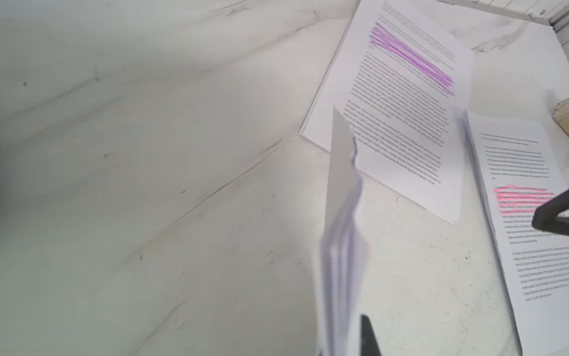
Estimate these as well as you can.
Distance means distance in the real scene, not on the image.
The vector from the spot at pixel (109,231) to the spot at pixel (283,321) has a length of 14 centimetres.
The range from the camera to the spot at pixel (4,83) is 26 centimetres.
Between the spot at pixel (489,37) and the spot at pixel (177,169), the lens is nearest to the spot at pixel (177,169).
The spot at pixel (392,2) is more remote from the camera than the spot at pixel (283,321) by 17 centimetres.
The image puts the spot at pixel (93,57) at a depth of 29 centimetres.
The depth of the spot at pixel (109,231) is 26 centimetres.
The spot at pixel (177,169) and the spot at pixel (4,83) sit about 13 centimetres from each other.
